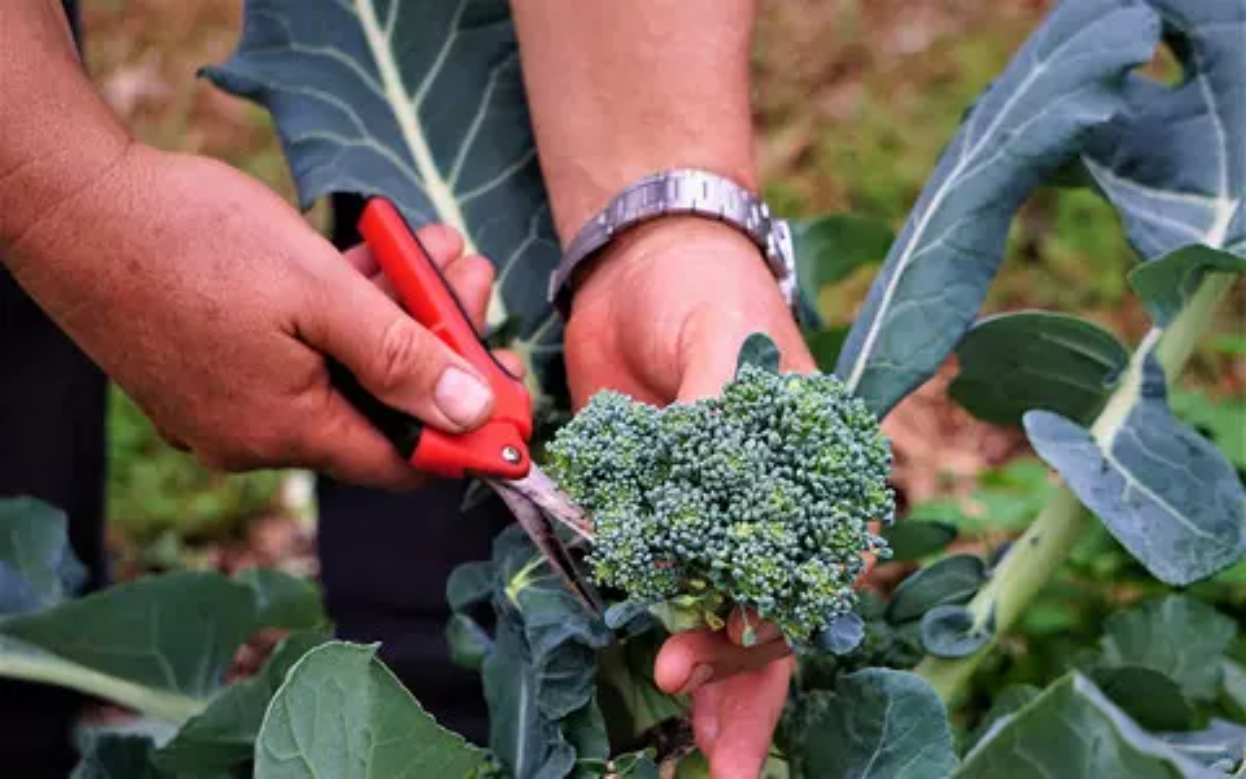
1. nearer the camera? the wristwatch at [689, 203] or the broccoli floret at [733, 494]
broccoli floret
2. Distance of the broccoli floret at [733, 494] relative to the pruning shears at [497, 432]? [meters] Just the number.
0.143
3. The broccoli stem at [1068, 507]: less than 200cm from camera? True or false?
True.
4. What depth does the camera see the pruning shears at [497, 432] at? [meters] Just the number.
0.926
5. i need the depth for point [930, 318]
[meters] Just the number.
0.967
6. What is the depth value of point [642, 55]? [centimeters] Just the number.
99.3
